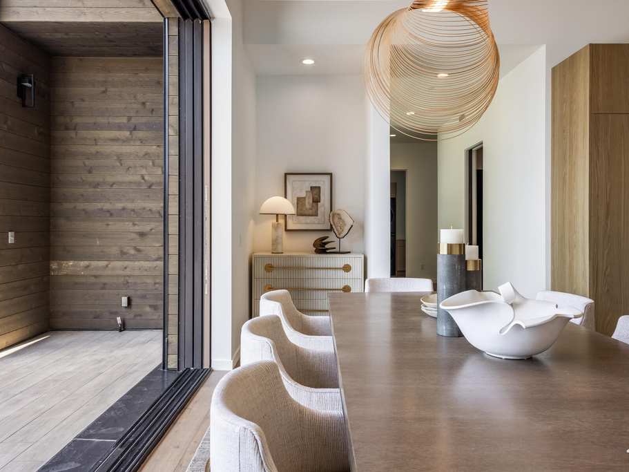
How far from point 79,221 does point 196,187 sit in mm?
1826

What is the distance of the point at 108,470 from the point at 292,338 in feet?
2.93

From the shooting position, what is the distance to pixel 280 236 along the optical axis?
429 centimetres

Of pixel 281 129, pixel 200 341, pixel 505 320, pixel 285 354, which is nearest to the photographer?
pixel 505 320

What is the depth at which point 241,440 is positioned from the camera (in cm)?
68

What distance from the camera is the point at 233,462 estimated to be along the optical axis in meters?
0.68

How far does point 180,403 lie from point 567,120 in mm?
3487

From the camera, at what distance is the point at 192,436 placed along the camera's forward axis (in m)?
2.07

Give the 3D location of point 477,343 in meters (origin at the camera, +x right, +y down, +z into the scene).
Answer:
(0.43, 0.28, 1.15)

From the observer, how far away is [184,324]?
2.97 meters

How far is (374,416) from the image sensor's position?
77 cm

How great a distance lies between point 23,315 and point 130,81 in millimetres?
2335

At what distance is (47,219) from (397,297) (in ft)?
11.6

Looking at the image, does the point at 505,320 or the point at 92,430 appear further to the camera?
the point at 92,430

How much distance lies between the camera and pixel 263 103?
179 inches

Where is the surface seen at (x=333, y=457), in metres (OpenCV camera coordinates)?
(0.05, 0.56, 1.09)

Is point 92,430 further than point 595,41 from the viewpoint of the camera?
No

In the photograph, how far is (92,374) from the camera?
2.93 m

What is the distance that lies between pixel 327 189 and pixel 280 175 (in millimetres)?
516

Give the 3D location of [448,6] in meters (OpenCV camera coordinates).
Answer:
(0.60, -1.03, 1.96)

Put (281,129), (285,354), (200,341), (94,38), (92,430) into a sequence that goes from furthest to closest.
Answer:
1. (281,129)
2. (94,38)
3. (200,341)
4. (92,430)
5. (285,354)

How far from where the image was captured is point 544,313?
122 centimetres

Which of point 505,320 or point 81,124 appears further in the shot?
point 81,124
